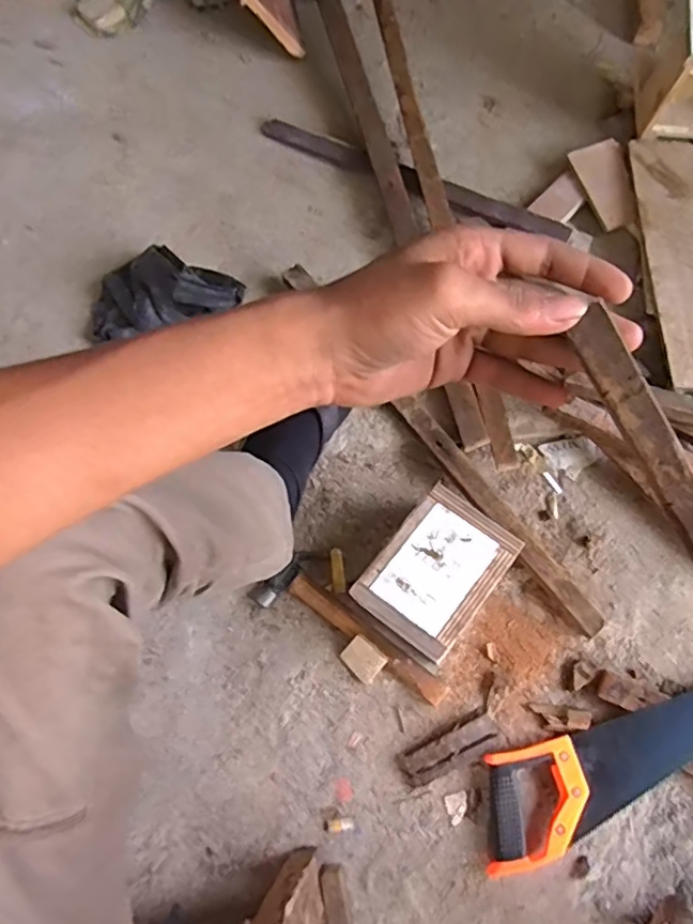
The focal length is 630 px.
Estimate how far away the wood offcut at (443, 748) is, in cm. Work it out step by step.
Edges: (402, 774), (498, 726)
Actual span ≈ 12.2 cm
Span in the image = sqrt((498 - 402)^2 + (774 - 726)^2) = 107 px
Distance = focal length * actual span / span in the image = 630 * 12.2 / 107 = 71.8 cm
